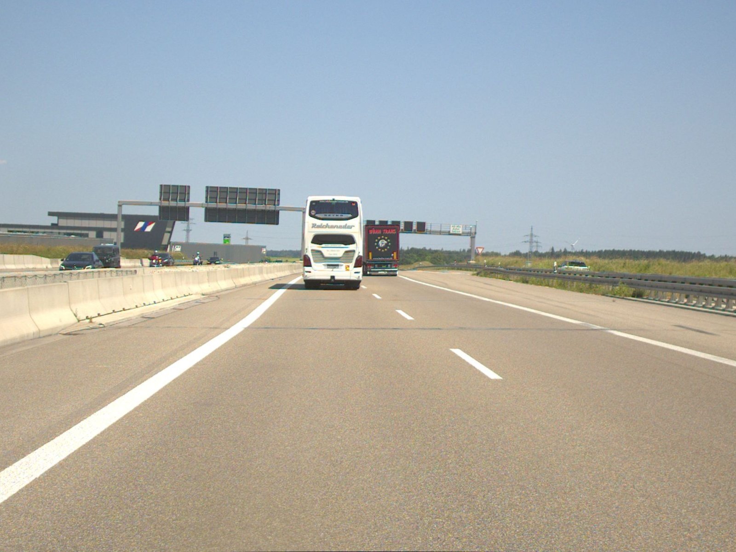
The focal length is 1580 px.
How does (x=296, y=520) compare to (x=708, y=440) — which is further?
(x=708, y=440)

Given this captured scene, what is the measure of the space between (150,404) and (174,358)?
6.57m

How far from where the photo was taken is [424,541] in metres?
8.47

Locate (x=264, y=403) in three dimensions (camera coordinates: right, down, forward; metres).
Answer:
(-1.06, 1.30, 16.13)

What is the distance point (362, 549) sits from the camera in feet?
27.0

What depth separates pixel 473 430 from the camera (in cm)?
1383

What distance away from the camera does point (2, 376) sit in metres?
18.8

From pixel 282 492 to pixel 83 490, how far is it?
128cm

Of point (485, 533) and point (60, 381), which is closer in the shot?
point (485, 533)

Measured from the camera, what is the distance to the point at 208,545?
8286mm

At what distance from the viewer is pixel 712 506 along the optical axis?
386 inches

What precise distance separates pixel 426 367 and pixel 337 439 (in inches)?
318

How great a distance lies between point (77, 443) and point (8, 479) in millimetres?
2024

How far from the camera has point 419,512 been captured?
9.40m

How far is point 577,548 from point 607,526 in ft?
2.46

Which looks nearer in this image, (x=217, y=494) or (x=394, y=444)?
(x=217, y=494)

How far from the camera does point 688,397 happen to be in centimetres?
1737

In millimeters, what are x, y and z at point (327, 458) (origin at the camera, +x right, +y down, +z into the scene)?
(-304, 1364, 11831)

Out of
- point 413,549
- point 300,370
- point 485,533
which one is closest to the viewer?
point 413,549

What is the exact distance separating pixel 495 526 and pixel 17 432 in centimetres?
572

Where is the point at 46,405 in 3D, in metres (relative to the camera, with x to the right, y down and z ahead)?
(-3.21, 1.28, 15.69)

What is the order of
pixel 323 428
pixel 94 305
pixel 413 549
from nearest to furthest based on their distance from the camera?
pixel 413 549, pixel 323 428, pixel 94 305

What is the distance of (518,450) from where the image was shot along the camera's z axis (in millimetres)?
12469
